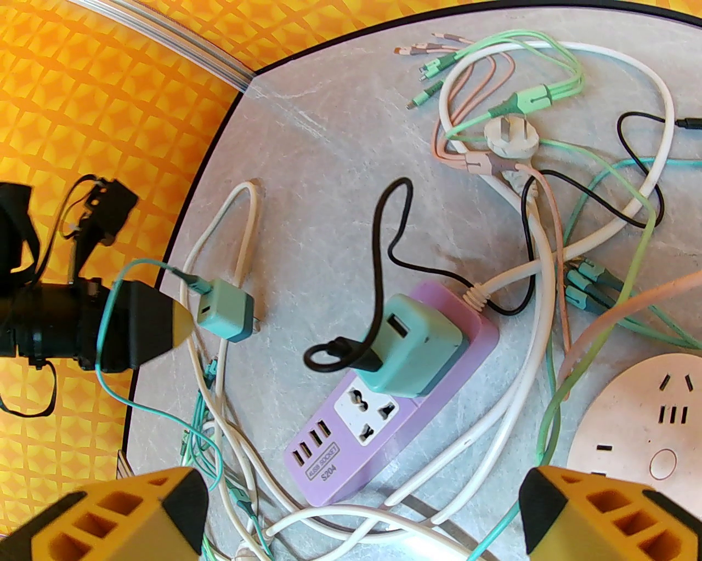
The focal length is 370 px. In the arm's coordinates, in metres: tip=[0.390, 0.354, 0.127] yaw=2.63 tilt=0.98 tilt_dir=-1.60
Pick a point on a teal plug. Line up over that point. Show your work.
Teal plug: at (411, 351)
Where the gripper would land: (486, 449)
Error right in the picture ≈ -0.008 m
Error up in the picture ≈ 0.047 m
Picture right, in the arm's axes = (cos(yaw), sin(yaw)) = (cos(2.63), sin(2.63)) = (-0.872, 0.490)
Picture up, in the arm's axes = (-sin(yaw), cos(yaw)) = (-0.490, -0.872)
Move = error right × picture right + error up × picture up = -0.008 × (-0.872, 0.490) + 0.047 × (-0.490, -0.872) = (-0.016, -0.045) m
New position = tip + move = (0.390, 0.354) + (-0.016, -0.045) = (0.374, 0.309) m
Distance to move = √((-0.016)² + (-0.045)²) = 0.048 m
Lined up before moving (within 0.02 m)? 0.048 ≥ 0.02, so no
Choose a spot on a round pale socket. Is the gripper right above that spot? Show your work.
Round pale socket: at (646, 416)
Where the gripper would land: (486, 449)
Error right in the picture ≈ 0.089 m
Error up in the picture ≈ 0.007 m
Picture right, in the arm's axes = (cos(yaw), sin(yaw)) = (cos(2.63), sin(2.63)) = (-0.872, 0.490)
Picture up, in the arm's axes = (-sin(yaw), cos(yaw)) = (-0.490, -0.872)
Move = error right × picture right + error up × picture up = 0.089 × (-0.872, 0.490) + 0.007 × (-0.490, -0.872) = (-0.081, 0.038) m
New position = tip + move = (0.390, 0.354) + (-0.081, 0.038) = (0.309, 0.392) m
Distance to move = √((-0.081)² + 0.038²) = 0.089 m
Lined up (within 0.02 m)? 0.089 ≥ 0.02, so no
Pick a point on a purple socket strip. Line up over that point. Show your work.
Purple socket strip: at (323, 466)
Where the gripper would land: (486, 449)
Error right in the picture ≈ -0.093 m
Error up in the picture ≈ -0.008 m
Picture right, in the arm's axes = (cos(yaw), sin(yaw)) = (cos(2.63), sin(2.63)) = (-0.872, 0.490)
Picture up, in the arm's axes = (-sin(yaw), cos(yaw)) = (-0.490, -0.872)
Move = error right × picture right + error up × picture up = -0.093 × (-0.872, 0.490) + (-0.008) × (-0.490, -0.872) = (0.085, -0.039) m
New position = tip + move = (0.390, 0.354) + (0.085, -0.039) = (0.475, 0.315) m
Distance to move = √(0.085² + (-0.039)²) = 0.094 m
Lined up before moving (within 0.02 m)? 0.094 ≥ 0.02, so no
